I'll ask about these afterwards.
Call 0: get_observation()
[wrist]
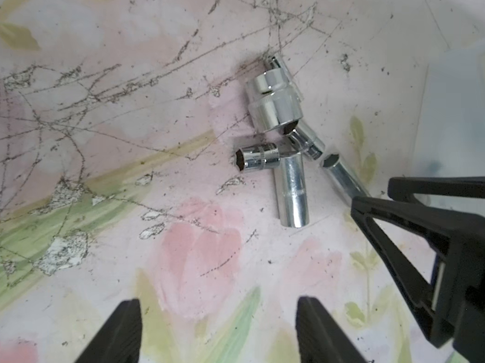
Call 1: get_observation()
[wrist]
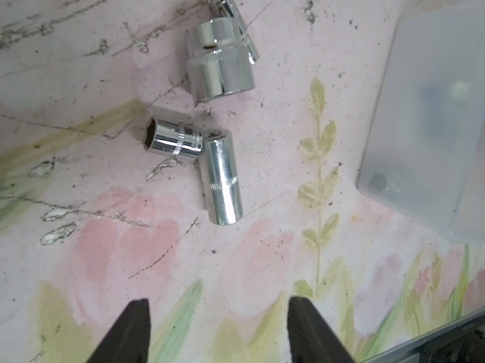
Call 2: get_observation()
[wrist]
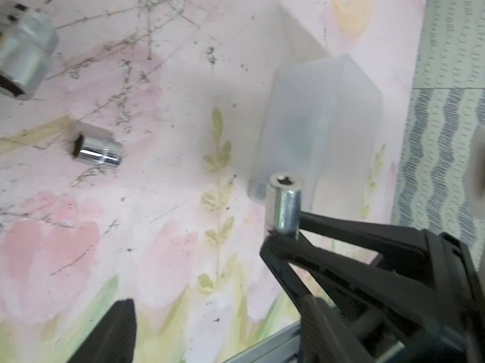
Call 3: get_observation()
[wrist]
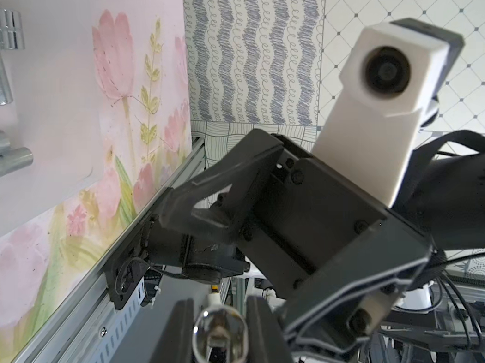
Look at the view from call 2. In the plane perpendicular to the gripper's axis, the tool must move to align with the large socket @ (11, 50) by 3 in to the left and 2 in up.
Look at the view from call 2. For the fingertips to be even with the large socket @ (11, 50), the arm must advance 3 in.
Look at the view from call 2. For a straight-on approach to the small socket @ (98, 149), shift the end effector 3 in to the left and 0 in up.
